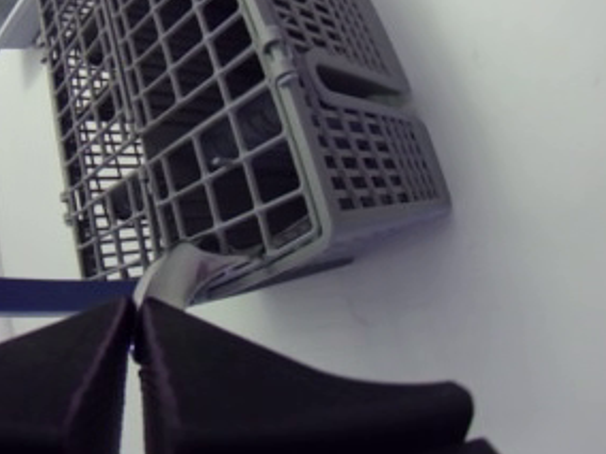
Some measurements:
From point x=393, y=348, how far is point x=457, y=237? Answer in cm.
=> roughly 6.8 cm
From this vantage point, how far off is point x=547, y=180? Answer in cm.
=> roughly 20.3 cm
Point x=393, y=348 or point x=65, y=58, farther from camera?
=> point x=393, y=348
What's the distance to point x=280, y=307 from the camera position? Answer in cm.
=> roughly 30.2 cm
